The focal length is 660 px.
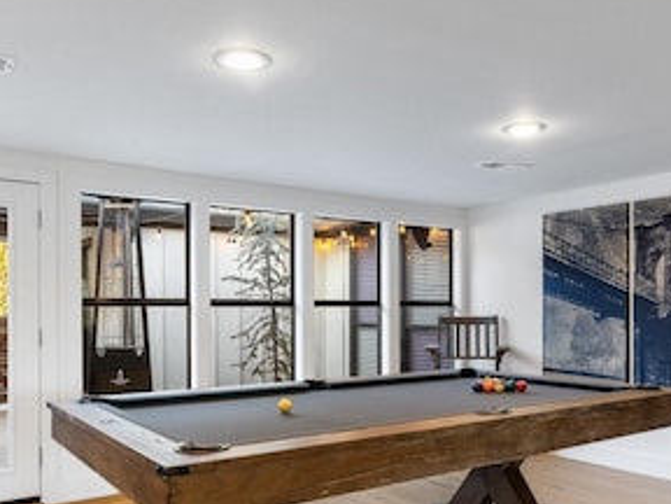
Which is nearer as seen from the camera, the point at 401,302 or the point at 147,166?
the point at 147,166

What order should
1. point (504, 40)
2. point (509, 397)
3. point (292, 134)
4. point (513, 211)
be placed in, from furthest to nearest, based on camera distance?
point (513, 211) → point (292, 134) → point (509, 397) → point (504, 40)

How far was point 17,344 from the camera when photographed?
13.8 feet

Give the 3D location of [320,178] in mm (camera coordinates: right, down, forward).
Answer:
(-109, -539, 5166)

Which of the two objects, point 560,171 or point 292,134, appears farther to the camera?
point 560,171

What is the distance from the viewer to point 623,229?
16.9 feet

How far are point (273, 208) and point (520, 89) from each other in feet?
8.78

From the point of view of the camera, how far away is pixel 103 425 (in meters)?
2.35

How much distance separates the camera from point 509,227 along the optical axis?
618cm

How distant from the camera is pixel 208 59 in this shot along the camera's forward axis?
2792 mm

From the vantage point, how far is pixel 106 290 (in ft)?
15.5

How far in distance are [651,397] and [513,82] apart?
160cm

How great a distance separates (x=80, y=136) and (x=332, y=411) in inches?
90.1

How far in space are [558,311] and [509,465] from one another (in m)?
2.53

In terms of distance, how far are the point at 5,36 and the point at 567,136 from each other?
2923 mm

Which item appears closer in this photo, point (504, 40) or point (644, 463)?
point (504, 40)

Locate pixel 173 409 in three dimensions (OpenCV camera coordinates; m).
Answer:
(-0.75, 0.74, 3.03)

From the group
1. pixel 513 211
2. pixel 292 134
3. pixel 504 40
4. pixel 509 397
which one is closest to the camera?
pixel 504 40

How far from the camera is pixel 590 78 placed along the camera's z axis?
9.84 feet

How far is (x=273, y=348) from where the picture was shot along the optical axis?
5.62 meters

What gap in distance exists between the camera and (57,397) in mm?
4296

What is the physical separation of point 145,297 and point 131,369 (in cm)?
54

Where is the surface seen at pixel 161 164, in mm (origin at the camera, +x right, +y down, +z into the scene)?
(-1186, -578, 4667)
